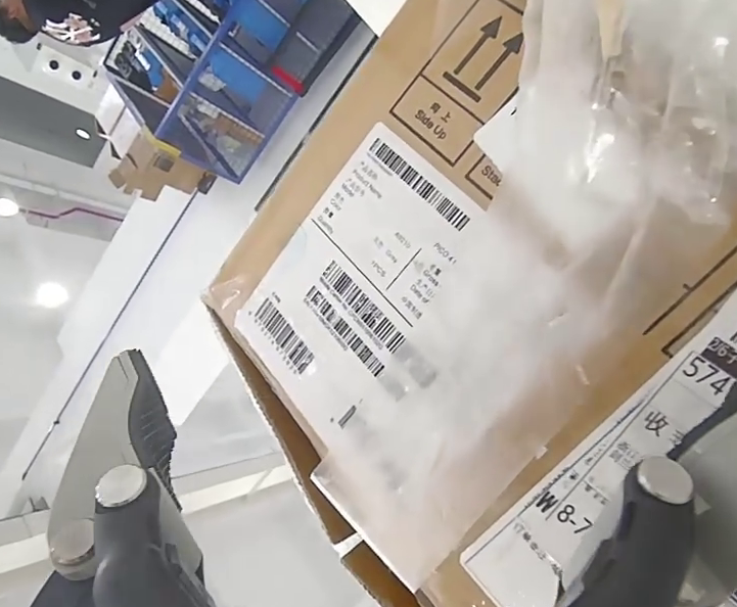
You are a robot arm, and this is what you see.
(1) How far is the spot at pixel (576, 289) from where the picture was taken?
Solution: roughly 14.1cm
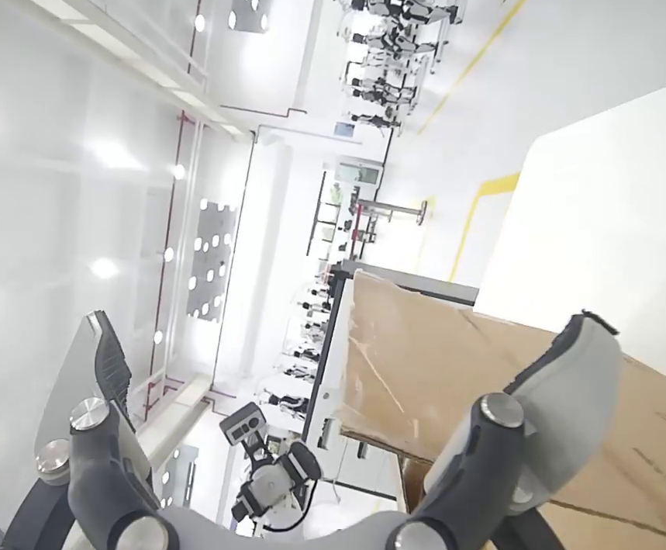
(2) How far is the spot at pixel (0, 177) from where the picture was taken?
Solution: roughly 287.5cm
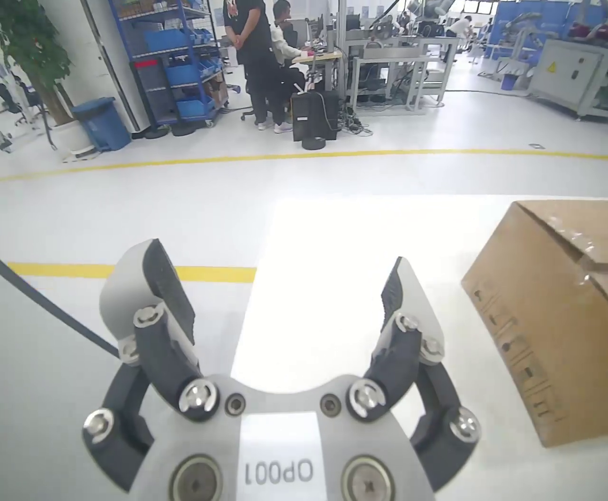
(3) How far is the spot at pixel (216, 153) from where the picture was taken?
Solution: roughly 244.3cm
